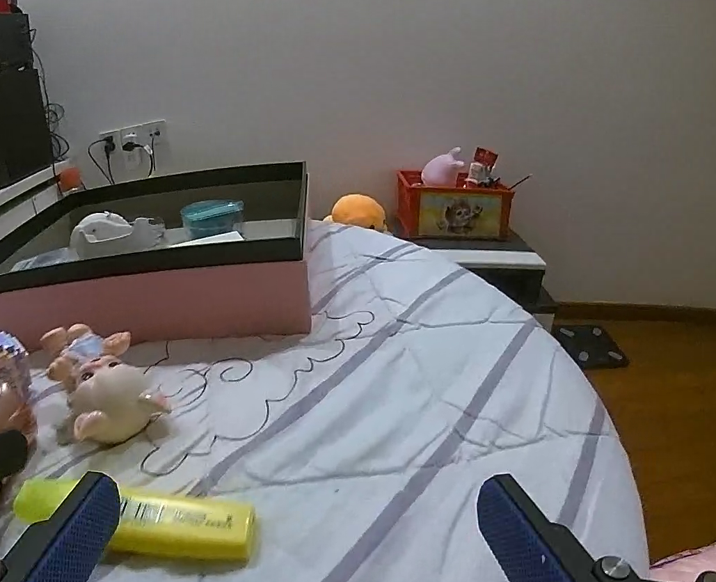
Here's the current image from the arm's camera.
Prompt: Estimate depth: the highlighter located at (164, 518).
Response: ~12.2 centimeters

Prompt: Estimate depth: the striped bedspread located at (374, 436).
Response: ~17.6 centimeters

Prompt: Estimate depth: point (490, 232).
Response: ~125.1 centimeters

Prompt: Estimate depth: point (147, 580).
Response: ~10.8 centimeters

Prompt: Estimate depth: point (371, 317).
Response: ~26.1 centimeters

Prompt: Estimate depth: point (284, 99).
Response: ~123.6 centimeters

